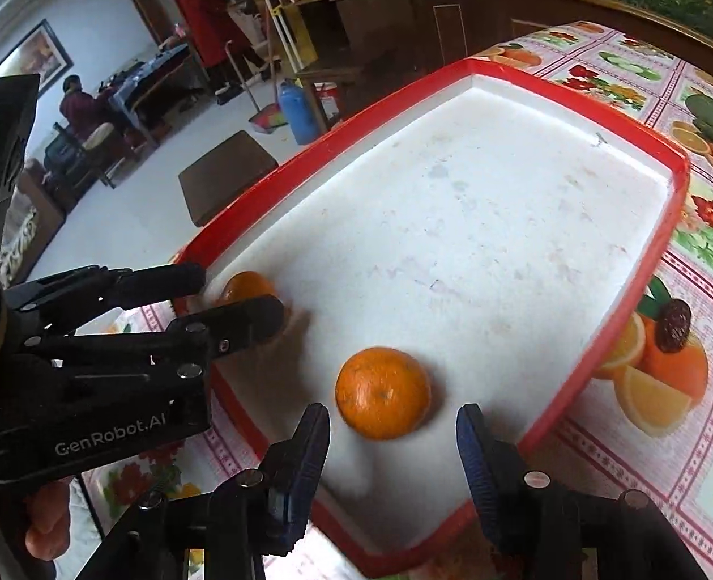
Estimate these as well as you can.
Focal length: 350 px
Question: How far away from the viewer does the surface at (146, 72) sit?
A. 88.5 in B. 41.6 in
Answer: A. 88.5 in

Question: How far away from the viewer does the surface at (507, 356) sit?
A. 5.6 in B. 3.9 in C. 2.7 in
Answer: A. 5.6 in

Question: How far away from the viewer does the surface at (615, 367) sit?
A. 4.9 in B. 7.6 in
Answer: A. 4.9 in

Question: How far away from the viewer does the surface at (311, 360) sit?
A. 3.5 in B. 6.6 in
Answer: B. 6.6 in

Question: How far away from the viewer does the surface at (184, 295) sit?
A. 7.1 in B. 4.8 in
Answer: A. 7.1 in

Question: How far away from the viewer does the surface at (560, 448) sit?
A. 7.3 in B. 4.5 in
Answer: B. 4.5 in

